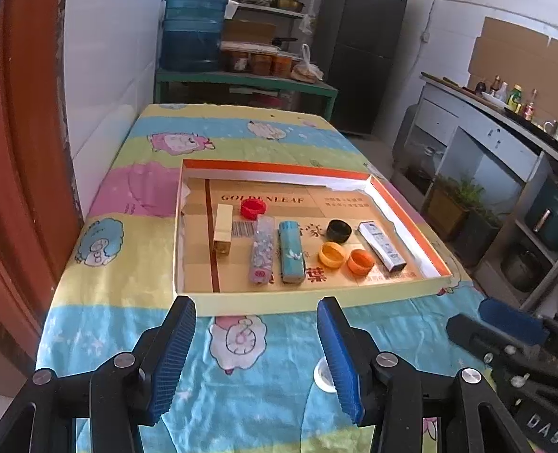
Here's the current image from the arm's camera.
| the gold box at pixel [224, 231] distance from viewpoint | 30 cm. |
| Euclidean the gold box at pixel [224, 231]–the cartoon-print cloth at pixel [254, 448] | 21 cm. |
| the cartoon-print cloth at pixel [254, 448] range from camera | 16 cm. |
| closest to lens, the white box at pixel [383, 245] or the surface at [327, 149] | The white box at pixel [383, 245]. |
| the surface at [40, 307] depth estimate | 24 cm. |
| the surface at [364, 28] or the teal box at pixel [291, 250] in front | The teal box at pixel [291, 250]. |
